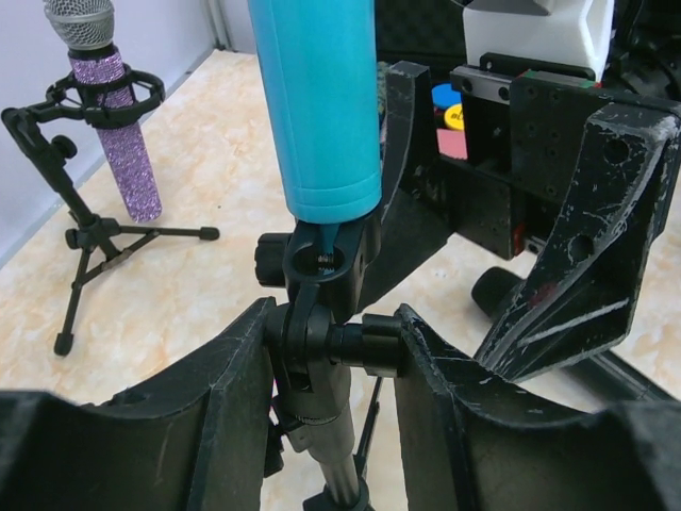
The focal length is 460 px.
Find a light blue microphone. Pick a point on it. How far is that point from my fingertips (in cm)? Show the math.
Where the fingertips would meet: pixel (331, 315), depth: about 14.9 cm
Light blue microphone: pixel (313, 34), depth: about 10.7 cm
Forward = object depth - fingertip depth = 10.7 - 14.9 = -4.2 cm
Right of the fingertips: about -0.4 cm
Down from the fingertips: about -7.1 cm
Total distance = sqrt(forward^2 + right^2 + down^2) = sqrt((-4.2)^2 + (-0.4)^2 + (-7.1)^2) = 8.3 cm
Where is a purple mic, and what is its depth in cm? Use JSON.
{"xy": [90, 23], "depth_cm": 35.8}
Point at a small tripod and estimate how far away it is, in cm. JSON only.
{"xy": [94, 233], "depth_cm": 45.6}
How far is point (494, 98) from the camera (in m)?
0.188
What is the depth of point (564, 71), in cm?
16.8
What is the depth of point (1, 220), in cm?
55.3
